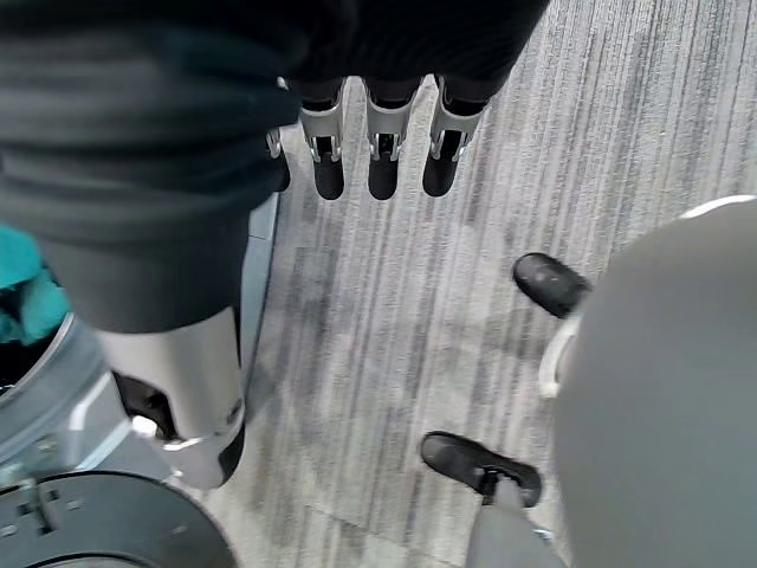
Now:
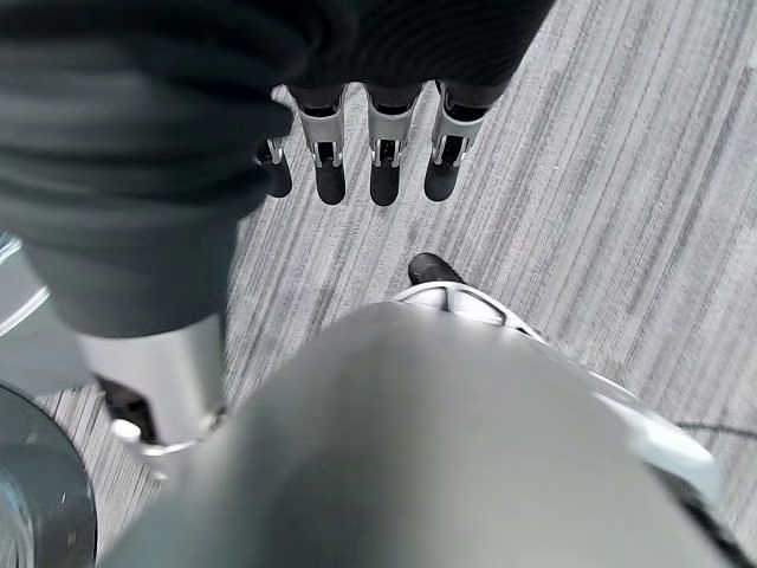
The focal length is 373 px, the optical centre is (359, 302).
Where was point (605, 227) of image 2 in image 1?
[731, 188]
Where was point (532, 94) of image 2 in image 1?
[616, 62]
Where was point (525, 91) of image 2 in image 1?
[607, 61]
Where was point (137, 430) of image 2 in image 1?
on the gripper
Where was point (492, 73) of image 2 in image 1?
on the gripper
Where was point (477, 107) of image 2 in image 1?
on the gripper
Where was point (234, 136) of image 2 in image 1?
on the gripper
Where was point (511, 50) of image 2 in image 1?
on the gripper
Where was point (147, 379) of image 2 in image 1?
on the gripper
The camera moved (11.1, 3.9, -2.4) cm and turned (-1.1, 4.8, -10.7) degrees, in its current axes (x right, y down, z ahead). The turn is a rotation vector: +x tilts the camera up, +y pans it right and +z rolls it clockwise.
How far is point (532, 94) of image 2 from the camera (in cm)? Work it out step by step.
Match in image 1: (616, 62)
Lens distortion: small
Corrected for the turn = (616, 62) rotated by (1.1, -4.8, 10.7) degrees = (613, 113)
Disparity in x = 613 - 532 = 81 px
Pixels from centre = 613 - 359 = 254 px
Depth = (focal length · move right - pixels from centre · move ahead) / disparity = (373 · 11.1 - 254 · (-2.4)) / 81 = (4140.3 - (-609.6)) / 81 = 4749.9 / 81 = 58.6 cm
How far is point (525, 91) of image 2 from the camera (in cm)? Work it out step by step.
Match in image 1: (607, 61)
Lens distortion: small
Corrected for the turn = (607, 61) rotated by (1.1, -4.8, 10.7) degrees = (605, 110)
Disparity in x = 605 - 525 = 80 px
Pixels from centre = 605 - 359 = 246 px
Depth = (focal length · move right - pixels from centre · move ahead) / disparity = (373 · 11.1 - 246 · (-2.4)) / 80 = (4140.3 - (-590.4)) / 80 = 4730.7 / 80 = 59.1 cm
